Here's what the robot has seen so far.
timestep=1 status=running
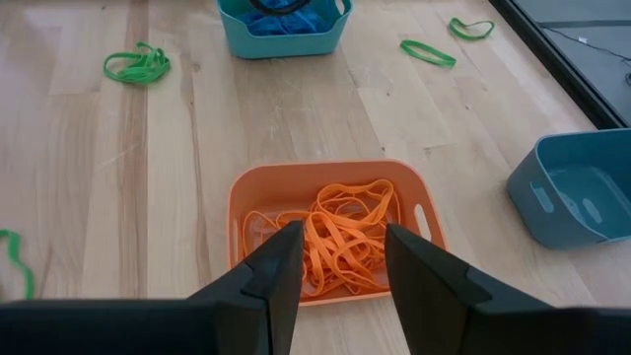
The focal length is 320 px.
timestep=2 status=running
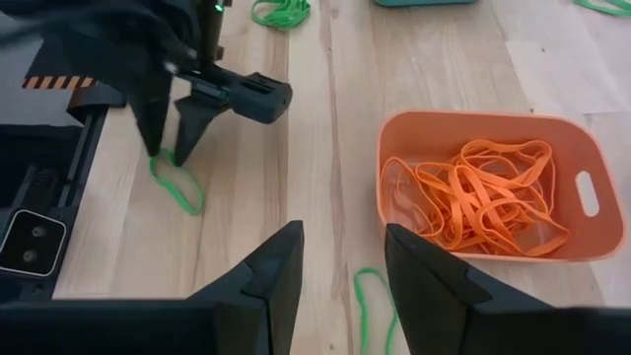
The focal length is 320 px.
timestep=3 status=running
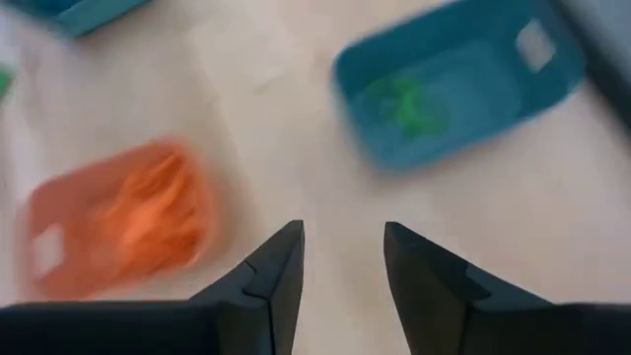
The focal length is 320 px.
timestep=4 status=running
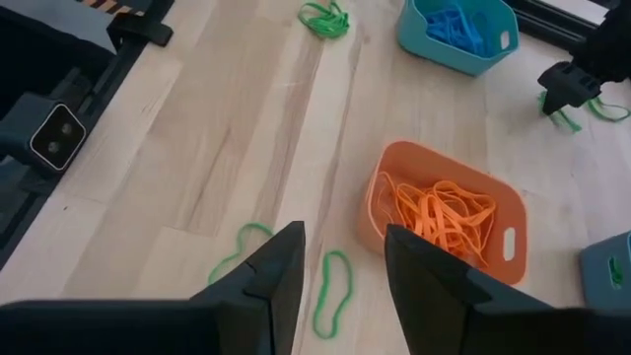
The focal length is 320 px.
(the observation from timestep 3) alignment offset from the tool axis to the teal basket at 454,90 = Right 11 centimetres, up 3 centimetres
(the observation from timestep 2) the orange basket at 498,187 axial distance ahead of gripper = 12 centimetres
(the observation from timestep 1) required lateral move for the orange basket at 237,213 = Left
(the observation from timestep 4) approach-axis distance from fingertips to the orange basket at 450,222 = 17 centimetres
